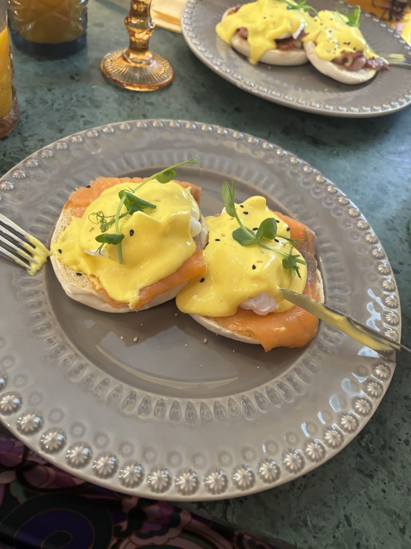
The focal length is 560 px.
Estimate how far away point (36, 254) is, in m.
0.350
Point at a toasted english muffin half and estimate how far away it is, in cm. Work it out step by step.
Position in the image: (85, 284)
Opposite edges: (55, 273), (186, 283)
Size in pixels = √((186 - 55)² + (283 - 273)²) = 131 px
Real size ≈ 8.1 cm
Distance from the camera = focal length × real size / size in pixels = 560 × 8.1 / 131 = 34.6 cm
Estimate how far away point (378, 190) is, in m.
0.483
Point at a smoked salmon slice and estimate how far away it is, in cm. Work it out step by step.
Position in the image: (162, 285)
Opposite edges: (87, 185), (179, 285)
Size in pixels = √((179 - 87)² + (285 - 185)²) = 136 px
Real size ≈ 8.4 cm
Distance from the camera = focal length × real size / size in pixels = 560 × 8.4 / 136 = 34.6 cm
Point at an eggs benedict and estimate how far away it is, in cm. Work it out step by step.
Position in the image: (255, 277)
Opposite edges: (251, 197), (266, 351)
Size in pixels = √((266 - 251)² + (351 - 197)²) = 155 px
Real size ≈ 9.6 cm
Distance from the camera = focal length × real size / size in pixels = 560 × 9.6 / 155 = 34.7 cm
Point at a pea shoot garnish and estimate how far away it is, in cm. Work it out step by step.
Position in the image: (130, 208)
Opposite edges: (97, 251), (193, 157)
Size in pixels = √((193 - 97)² + (251 - 157)²) = 134 px
Real size ≈ 8.1 cm
Distance from the camera = focal length × real size / size in pixels = 560 × 8.1 / 134 = 33.9 cm
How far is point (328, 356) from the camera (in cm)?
34.2
